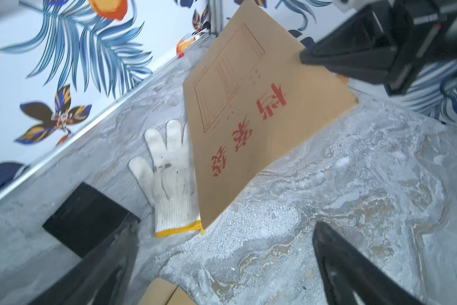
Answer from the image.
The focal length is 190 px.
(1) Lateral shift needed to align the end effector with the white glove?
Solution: 9.7 centimeters left
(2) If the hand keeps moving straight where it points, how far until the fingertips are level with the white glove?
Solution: 18.8 centimeters
